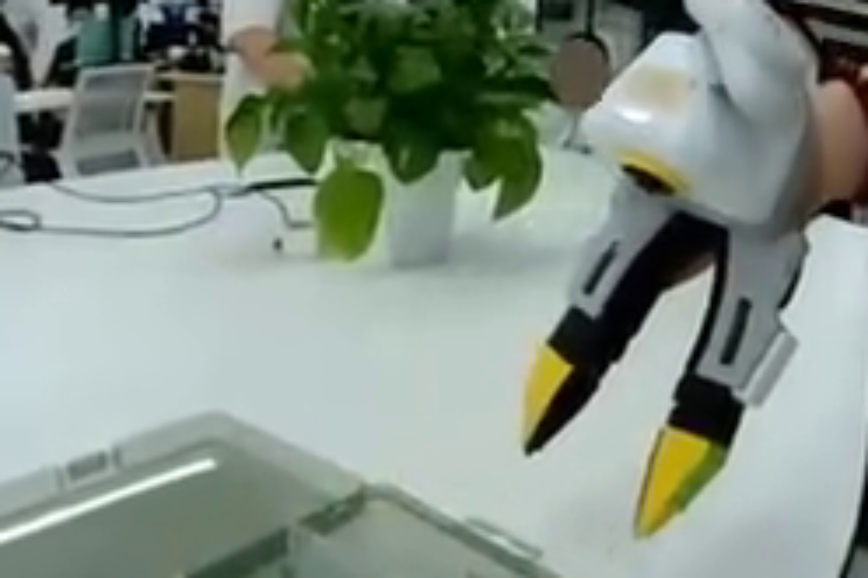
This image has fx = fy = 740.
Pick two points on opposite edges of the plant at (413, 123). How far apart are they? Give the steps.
Real size ≈ 29.9 cm
Edge pixels: (238, 106), (537, 135)
Size in pixels = √((537 − 238)² + (135 − 106)²) = 300 px
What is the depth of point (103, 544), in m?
0.29
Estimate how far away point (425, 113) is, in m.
0.68
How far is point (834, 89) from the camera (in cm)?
23.2
